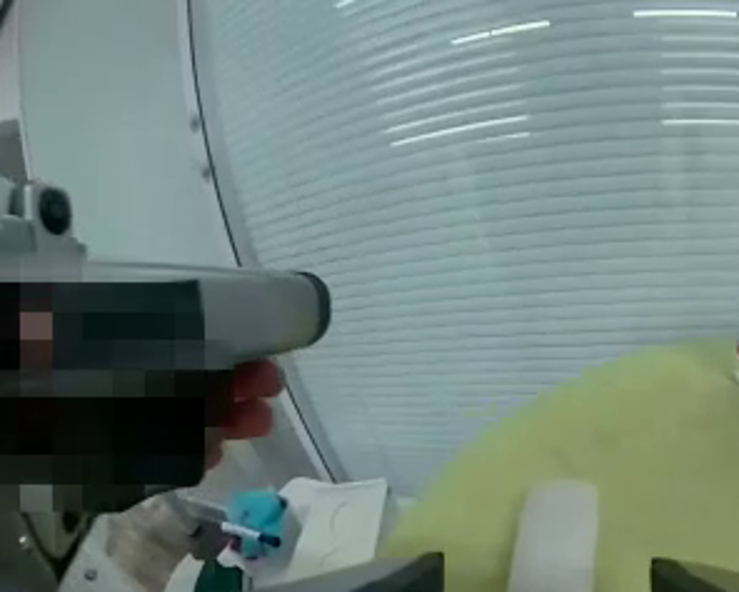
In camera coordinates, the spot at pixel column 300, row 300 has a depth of 5.1 inches.
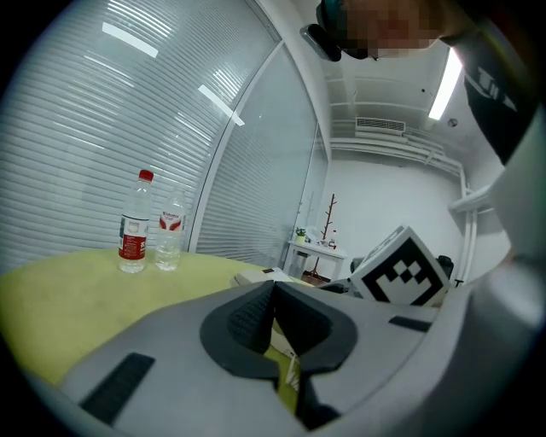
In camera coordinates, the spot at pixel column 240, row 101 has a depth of 19.6 inches.
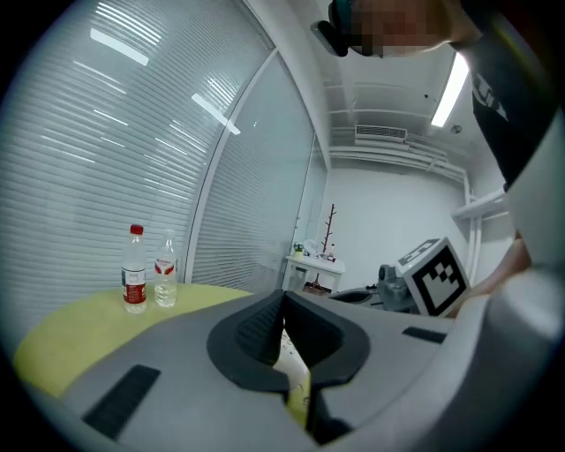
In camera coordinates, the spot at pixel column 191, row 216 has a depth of 19.7 inches.
